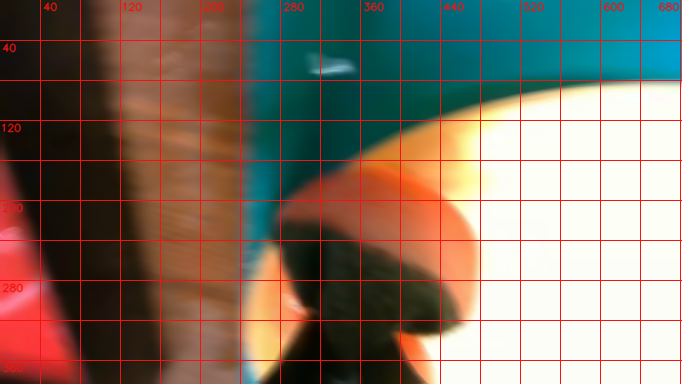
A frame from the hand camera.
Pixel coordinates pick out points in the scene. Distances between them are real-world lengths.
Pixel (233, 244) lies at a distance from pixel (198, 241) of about 1.4 centimeters.
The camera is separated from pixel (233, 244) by 13.4 centimeters.
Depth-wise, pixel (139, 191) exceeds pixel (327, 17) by 3.6 centimeters.
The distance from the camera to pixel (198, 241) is 13.5 centimeters.
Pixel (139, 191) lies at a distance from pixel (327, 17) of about 9.1 centimeters.
